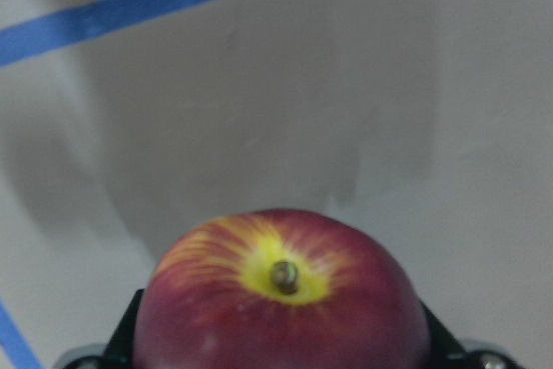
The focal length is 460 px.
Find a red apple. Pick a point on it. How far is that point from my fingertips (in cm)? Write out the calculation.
Where the fingertips would meet: at (271, 303), depth ≈ 16.0 cm
Red apple: at (278, 291), depth ≈ 12.5 cm
Ahead = object depth - fingertip depth = 12.5 - 16.0 = -3.5 cm
Right of the fingertips ≈ -0.1 cm
Down from the fingertips ≈ -1.6 cm
Total distance = sqrt(ahead^2 + right^2 + down^2) = sqrt((-3.5)^2 + (-0.1)^2 + (-1.6)^2) = 3.8 cm
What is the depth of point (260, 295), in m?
0.12
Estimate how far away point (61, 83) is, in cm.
16.1
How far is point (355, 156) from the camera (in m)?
0.18
